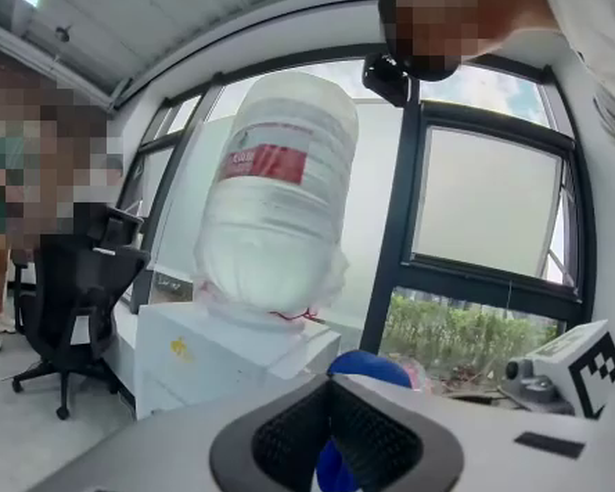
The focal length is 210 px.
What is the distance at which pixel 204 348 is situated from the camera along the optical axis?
0.747ft

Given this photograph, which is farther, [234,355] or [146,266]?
[146,266]

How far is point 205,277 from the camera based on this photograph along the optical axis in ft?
1.11

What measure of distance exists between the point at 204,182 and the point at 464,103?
1768 millimetres

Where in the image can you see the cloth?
(366, 366)

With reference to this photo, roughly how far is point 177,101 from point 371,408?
3.17 meters

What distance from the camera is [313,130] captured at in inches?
12.81

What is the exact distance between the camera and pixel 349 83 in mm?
1211

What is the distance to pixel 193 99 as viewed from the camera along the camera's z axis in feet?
6.56

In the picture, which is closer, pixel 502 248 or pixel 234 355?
pixel 234 355

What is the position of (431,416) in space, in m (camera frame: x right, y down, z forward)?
(0.039, 0.054, 0.047)

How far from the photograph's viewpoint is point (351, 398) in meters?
0.08

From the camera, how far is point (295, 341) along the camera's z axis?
0.29 metres

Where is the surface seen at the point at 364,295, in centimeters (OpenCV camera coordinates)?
(25.0, 21.7, 87.3)

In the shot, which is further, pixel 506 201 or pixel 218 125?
pixel 218 125

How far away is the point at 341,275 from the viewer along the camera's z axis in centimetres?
37.3

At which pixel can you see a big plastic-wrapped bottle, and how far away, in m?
[276, 197], 0.299 m

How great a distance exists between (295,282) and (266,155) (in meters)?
0.20

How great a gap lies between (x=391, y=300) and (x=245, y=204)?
2.312 ft

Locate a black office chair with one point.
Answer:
(76, 301)
